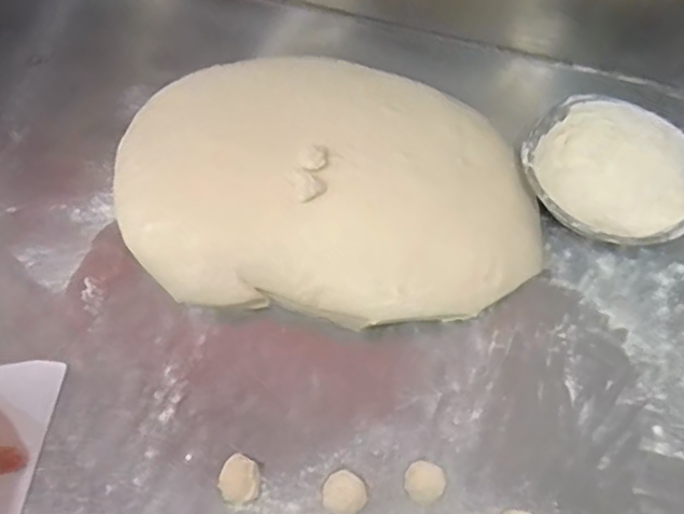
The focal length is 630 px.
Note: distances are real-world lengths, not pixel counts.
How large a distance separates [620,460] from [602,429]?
2.8cm

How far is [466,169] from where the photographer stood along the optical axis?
0.624m

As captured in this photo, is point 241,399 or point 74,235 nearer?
point 241,399

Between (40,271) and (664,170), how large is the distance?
0.619 m

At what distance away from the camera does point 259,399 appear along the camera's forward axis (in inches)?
21.43

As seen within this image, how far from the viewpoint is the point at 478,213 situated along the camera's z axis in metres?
0.602

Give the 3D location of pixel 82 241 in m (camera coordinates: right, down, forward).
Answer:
(-0.251, -0.015, 0.610)

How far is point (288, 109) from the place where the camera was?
2.084 ft

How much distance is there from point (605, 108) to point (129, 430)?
0.572 metres

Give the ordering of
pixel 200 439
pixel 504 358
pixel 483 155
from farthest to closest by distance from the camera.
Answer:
pixel 483 155, pixel 504 358, pixel 200 439

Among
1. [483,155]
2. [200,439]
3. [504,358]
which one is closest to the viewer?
[200,439]

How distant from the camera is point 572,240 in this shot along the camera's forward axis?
0.649 metres

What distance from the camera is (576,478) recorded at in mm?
532

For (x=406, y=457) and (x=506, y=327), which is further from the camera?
(x=506, y=327)

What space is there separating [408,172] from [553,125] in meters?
0.185

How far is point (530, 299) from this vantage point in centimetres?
60.9

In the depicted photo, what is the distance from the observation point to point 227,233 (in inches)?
22.38

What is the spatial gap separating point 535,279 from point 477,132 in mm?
163

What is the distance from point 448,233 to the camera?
58.5 centimetres

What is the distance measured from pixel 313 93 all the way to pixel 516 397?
0.355 m

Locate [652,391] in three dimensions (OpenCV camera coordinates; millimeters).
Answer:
(281, 122, 574)

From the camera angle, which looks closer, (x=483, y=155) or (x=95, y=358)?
(x=95, y=358)

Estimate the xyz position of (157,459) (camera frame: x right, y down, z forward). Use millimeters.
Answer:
(-150, 165, 515)
